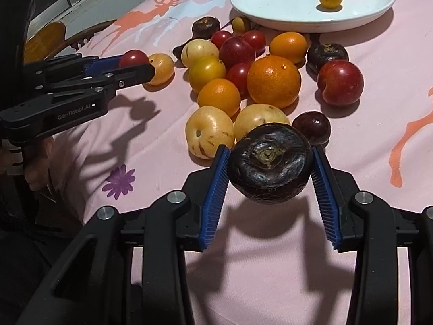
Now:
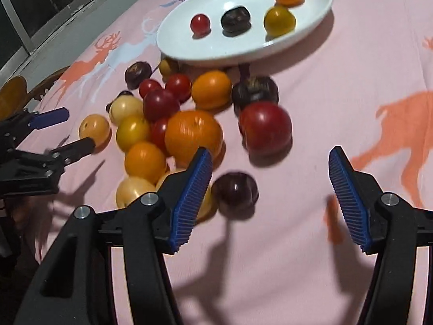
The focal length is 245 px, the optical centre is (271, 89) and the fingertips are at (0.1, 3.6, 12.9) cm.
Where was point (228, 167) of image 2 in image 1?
[305, 110]
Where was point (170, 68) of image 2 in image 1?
[244, 25]
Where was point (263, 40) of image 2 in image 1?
[335, 16]
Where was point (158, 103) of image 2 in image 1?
[237, 49]
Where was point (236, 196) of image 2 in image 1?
[318, 129]
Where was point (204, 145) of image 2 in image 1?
[288, 87]
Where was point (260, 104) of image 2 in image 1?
[341, 61]
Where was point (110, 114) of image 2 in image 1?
[183, 54]
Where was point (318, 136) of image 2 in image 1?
[381, 100]
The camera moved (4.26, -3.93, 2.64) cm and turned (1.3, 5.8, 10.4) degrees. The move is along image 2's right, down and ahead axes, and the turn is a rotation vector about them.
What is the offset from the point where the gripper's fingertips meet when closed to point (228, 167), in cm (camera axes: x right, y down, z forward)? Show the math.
Same point in image 1: (305, 110)
Lens distortion: small
With the camera's turn undone = (305, 110) rotated by (-1.3, -5.8, -10.4) degrees = (284, 111)
Parallax in x = 284 - 228 = 56 px
Pixels from centre = 284 - 271 = 13 px
Depth = (focal length * move right - pixels from centre * move ahead) / parallax = (245 * 4.26 - 13 * 2.64) / 56 = (1043.7 - 34.32) / 56 = 1009.38 / 56 = 18.0 cm
Right of the camera ~ -3.3 cm
Down from the camera ~ 6.0 cm
Offset = (right, down, depth) - fingertips = (-3.3, 6.0, 18.0) - (0.1, 3.6, 12.9) = (-3.4, 2.4, 5.1) cm
Between the fingers? no
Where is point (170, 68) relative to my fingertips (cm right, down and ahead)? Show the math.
Same point in image 1: (244, 25)
Lens distortion: too large to triangulate
Depth ~ 28.0 cm
Right of the camera ~ -12.3 cm
Down from the camera ~ -2.6 cm
Offset = (right, down, depth) - fingertips = (-12.3, -2.6, 28.0) - (0.1, 3.6, 12.9) = (-12.4, -6.2, 15.1) cm
Between the fingers? no
